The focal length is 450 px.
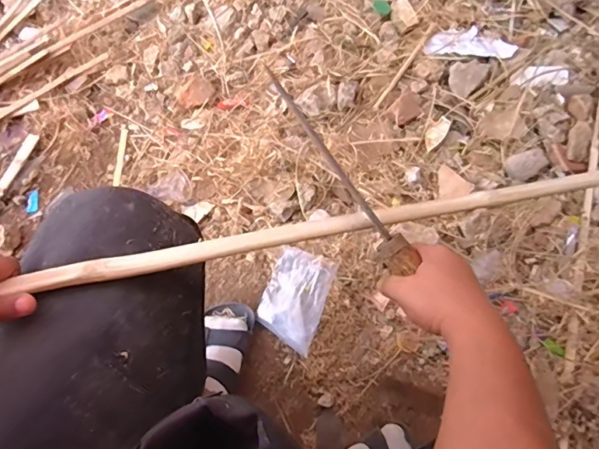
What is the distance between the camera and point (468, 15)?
3.377ft

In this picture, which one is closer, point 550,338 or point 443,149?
point 550,338

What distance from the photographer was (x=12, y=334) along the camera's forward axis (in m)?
0.395

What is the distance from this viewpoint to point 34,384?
1.242ft

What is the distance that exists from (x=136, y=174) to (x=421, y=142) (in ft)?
1.873

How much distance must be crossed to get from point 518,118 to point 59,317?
862 mm

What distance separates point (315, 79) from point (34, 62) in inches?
23.63

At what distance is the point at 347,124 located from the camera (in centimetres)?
91.3

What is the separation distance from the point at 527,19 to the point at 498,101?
236 millimetres

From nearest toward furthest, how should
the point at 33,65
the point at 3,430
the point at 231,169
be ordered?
the point at 3,430 < the point at 231,169 < the point at 33,65

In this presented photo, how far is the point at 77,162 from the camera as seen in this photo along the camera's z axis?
945 mm

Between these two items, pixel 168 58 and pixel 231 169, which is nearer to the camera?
pixel 231 169

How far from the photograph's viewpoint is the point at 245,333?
0.768 meters

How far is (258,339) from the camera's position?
2.624 feet

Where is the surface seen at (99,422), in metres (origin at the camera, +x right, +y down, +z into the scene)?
(-0.175, 0.174, 0.393)

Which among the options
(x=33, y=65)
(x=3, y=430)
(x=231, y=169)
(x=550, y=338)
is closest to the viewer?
(x=3, y=430)

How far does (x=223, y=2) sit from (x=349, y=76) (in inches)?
14.00

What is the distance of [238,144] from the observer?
2.919 ft

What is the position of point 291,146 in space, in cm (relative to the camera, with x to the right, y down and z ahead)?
(-1.5, -15.3, 88.8)

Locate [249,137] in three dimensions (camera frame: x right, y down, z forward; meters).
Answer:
(-0.098, -0.170, 0.890)

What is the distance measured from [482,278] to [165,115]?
713 millimetres

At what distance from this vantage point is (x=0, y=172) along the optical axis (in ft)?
3.096

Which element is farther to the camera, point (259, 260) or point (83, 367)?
point (259, 260)
